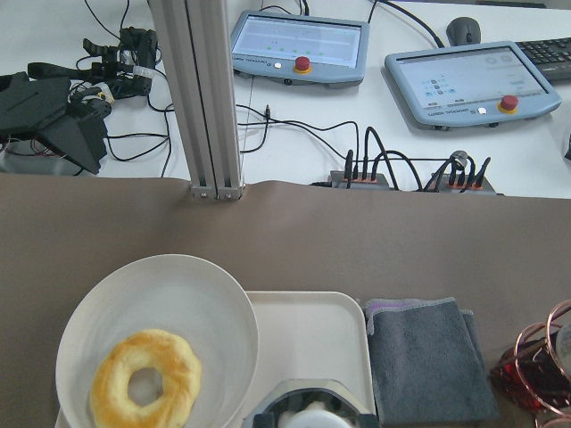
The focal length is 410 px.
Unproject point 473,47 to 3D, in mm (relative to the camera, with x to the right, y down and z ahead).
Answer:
(393, -354, 869)

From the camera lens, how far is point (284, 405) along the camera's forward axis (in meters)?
0.187

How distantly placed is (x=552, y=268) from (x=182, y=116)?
1.571 feet

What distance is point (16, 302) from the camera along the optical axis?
0.469m

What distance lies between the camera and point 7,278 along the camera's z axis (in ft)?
1.590

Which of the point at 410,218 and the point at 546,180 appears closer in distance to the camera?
the point at 410,218

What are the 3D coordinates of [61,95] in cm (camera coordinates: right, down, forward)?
(-34.6, -18.6, 63.7)

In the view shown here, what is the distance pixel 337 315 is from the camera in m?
0.470

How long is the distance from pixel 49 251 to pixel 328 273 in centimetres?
34.1

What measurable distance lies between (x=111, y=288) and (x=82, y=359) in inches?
3.00

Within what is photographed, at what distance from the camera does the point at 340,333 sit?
45.8cm

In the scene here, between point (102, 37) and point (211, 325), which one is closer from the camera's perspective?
point (211, 325)

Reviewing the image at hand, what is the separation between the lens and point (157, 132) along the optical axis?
0.773 meters

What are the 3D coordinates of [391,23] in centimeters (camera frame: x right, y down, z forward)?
(25.1, -45.9, 98.7)

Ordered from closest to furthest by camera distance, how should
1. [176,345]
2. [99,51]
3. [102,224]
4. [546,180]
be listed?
[176,345] → [102,224] → [546,180] → [99,51]

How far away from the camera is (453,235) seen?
0.535 meters

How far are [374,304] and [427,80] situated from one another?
54.4 cm

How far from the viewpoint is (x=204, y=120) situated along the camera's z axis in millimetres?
447

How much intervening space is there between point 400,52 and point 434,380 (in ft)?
2.419

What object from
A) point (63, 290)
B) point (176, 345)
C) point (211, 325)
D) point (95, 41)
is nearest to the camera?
point (176, 345)

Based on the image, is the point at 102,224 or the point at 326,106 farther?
the point at 326,106

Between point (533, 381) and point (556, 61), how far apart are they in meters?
0.747

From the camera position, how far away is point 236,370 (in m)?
0.424
